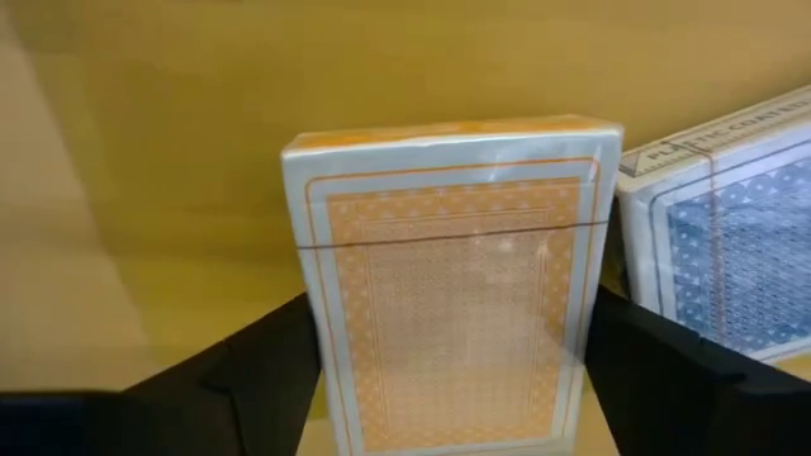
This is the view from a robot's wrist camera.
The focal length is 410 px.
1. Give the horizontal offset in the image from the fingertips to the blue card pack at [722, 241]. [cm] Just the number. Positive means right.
6.0
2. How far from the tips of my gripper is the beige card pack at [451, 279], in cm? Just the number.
2.7
